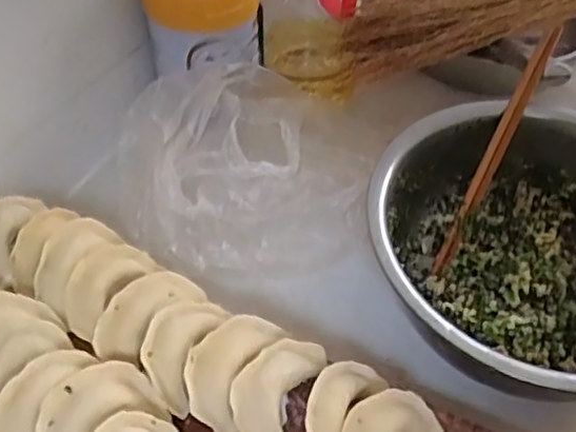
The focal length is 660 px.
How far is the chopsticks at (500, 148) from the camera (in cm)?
57.2
